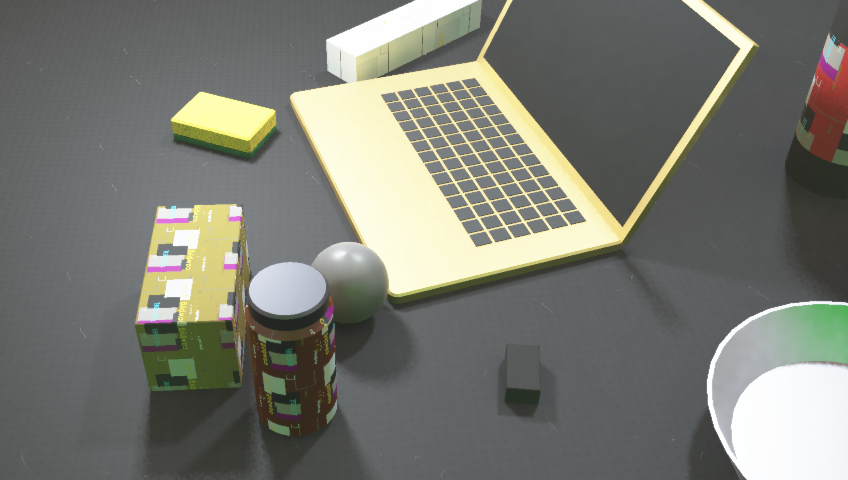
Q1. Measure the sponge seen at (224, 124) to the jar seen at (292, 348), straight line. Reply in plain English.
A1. Straight line: 394 mm.

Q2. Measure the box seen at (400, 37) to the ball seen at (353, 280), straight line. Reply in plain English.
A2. Straight line: 422 mm.

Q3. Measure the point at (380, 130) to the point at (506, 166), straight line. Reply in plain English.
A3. Straight line: 139 mm.

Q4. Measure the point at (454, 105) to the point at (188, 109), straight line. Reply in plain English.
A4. Straight line: 278 mm.

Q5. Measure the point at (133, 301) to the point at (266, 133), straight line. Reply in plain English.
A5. Straight line: 252 mm.

